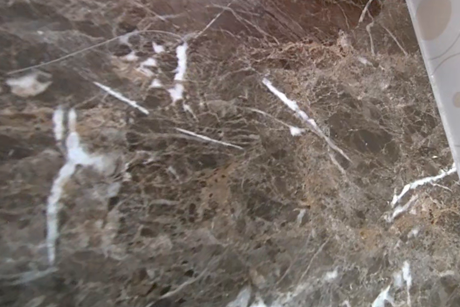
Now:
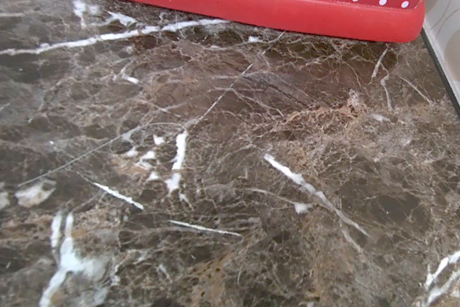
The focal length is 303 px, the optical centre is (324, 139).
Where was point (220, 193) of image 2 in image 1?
[222, 108]
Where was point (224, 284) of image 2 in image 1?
[229, 188]
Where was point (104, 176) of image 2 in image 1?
[105, 77]
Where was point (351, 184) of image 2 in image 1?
[338, 116]
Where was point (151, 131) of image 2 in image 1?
[150, 37]
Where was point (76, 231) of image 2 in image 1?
[80, 127]
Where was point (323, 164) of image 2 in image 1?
[315, 95]
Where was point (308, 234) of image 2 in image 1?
[301, 154]
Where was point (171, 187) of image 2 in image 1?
[175, 97]
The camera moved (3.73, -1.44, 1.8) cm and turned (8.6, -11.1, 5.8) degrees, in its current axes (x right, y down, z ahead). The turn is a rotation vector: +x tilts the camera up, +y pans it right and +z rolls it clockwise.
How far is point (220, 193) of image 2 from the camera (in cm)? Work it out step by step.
Match in image 1: (222, 108)
Lens distortion: small
With the camera's turn undone = (222, 108) rotated by (-8.6, 11.1, -5.8) degrees = (284, 161)
Parallax in x = 284 - 220 = 64 px
Pixels from centre = 284 - 324 = -40 px
Depth = (focal length * move right - pixels from centre * move ahead) / parallax = (303 * 3.73 - (-40) * 1.8) / 64 = (1130.19 - (-72)) / 64 = 1202.19 / 64 = 18.8 cm
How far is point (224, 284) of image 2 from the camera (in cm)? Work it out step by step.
Match in image 1: (229, 188)
Lens distortion: small, but non-square pixels can throw off triangulation
Estimated depth: about 16.5 cm
